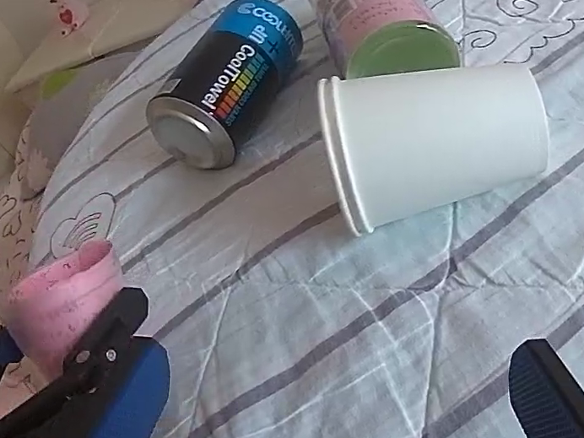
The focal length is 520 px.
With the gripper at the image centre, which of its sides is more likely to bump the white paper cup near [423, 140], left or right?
right
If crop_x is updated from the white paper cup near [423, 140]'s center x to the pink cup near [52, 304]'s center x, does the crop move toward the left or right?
left
